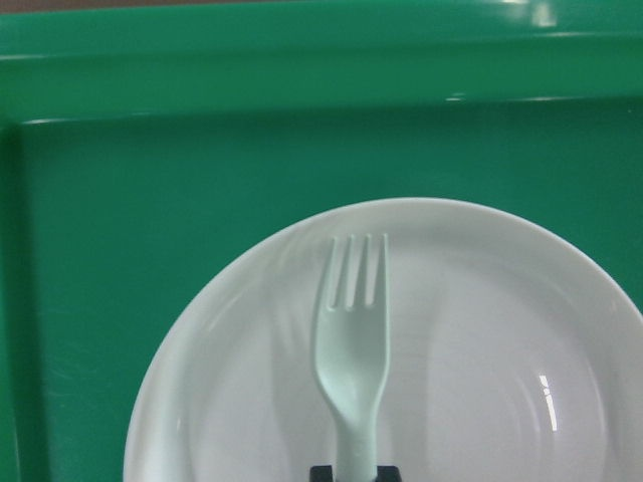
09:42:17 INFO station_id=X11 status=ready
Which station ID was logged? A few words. X11
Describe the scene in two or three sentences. A pale fork is seen over a round white plate, with its tines pointing away from the camera. The plate sits in a green tray with a raised rim. Two small dark tips are visible at the bottom edge, on either side of the fork's handle.
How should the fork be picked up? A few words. Grip gently by the handle
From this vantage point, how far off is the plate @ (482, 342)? 16.9 cm
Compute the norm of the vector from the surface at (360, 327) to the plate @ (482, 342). 4.7 cm
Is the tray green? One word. Yes
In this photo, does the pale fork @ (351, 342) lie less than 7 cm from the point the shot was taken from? no
